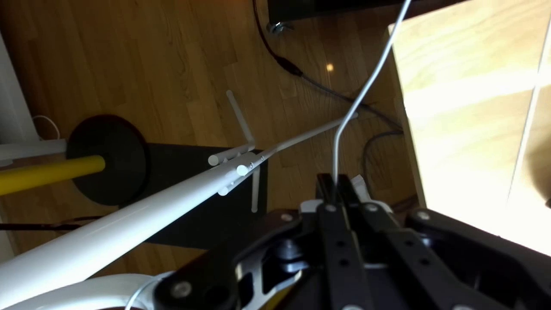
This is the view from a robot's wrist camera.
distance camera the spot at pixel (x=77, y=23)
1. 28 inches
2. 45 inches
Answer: 2
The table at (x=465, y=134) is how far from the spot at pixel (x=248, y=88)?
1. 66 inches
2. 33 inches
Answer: 2
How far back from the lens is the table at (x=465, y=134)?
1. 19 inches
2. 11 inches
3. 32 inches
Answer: 2
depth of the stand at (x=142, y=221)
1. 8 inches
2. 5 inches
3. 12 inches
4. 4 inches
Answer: 3
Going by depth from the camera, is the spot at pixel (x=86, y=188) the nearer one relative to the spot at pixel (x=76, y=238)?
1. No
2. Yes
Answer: 1
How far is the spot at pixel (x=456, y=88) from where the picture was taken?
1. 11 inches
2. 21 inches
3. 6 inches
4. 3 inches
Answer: 1
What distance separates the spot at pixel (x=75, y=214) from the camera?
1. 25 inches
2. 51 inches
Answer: 2
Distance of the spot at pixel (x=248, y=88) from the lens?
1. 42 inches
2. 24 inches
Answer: 1
